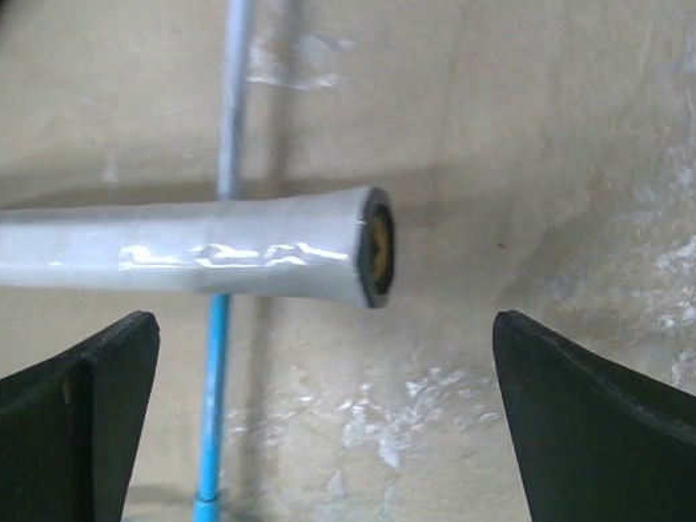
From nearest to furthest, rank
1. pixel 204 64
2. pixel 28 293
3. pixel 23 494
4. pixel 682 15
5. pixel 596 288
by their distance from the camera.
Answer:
pixel 23 494 → pixel 682 15 → pixel 596 288 → pixel 204 64 → pixel 28 293

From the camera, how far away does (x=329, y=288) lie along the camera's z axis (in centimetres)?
15.4

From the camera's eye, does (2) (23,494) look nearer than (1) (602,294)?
Yes

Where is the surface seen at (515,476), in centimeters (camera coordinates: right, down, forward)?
(5.3, 6.8, 18.3)

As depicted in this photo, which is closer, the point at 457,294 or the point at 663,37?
the point at 663,37

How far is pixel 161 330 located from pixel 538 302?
0.443 feet

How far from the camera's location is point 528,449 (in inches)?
4.92

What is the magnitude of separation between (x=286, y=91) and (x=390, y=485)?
0.445 ft

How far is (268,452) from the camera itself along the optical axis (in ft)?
0.697

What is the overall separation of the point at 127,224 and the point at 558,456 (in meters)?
0.132

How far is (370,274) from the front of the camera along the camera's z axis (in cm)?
15.7

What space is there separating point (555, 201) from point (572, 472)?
8.2cm

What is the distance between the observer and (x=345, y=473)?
0.668 ft

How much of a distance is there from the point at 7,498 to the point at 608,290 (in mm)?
149

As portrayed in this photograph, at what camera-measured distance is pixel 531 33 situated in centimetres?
15.5

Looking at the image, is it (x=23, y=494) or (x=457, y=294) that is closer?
(x=23, y=494)

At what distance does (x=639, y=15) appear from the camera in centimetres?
14.6

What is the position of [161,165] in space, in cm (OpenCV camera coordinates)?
(-6.6, -3.3, 20.1)

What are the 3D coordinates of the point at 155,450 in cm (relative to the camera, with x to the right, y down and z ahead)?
(-7.8, 7.7, 23.1)

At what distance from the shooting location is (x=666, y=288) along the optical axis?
6.20 inches

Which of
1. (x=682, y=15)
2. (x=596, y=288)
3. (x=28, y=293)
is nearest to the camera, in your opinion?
(x=682, y=15)

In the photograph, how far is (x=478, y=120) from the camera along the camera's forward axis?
16.4 cm

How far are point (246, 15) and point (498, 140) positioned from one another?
0.086m
